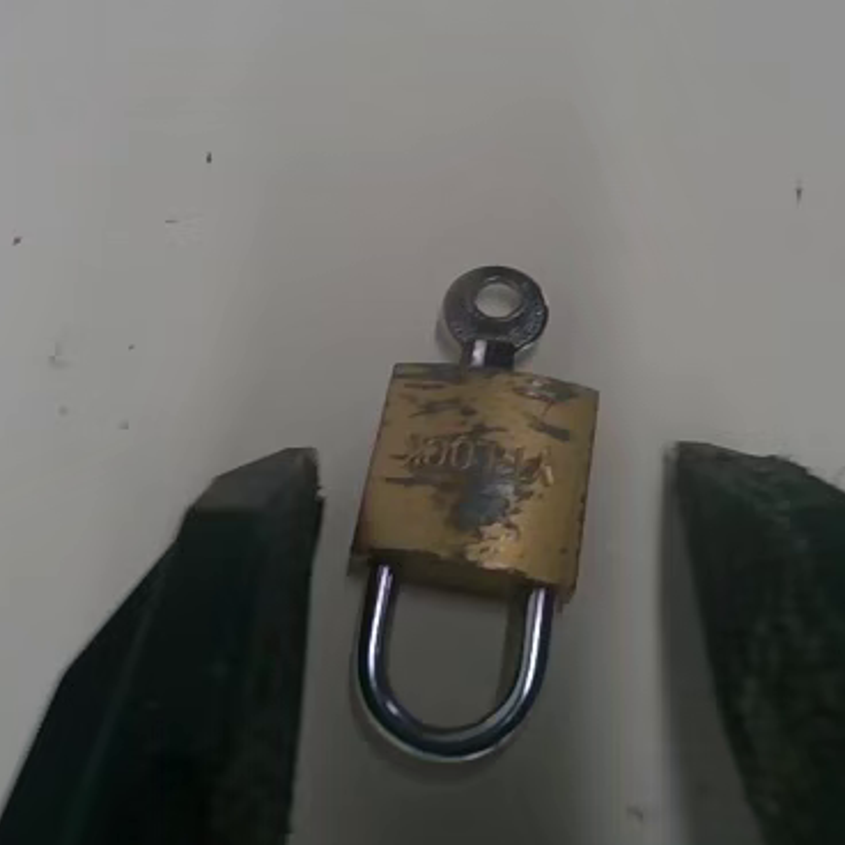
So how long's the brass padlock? 5.5 centimeters.
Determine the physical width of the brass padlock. 2.3 centimeters.
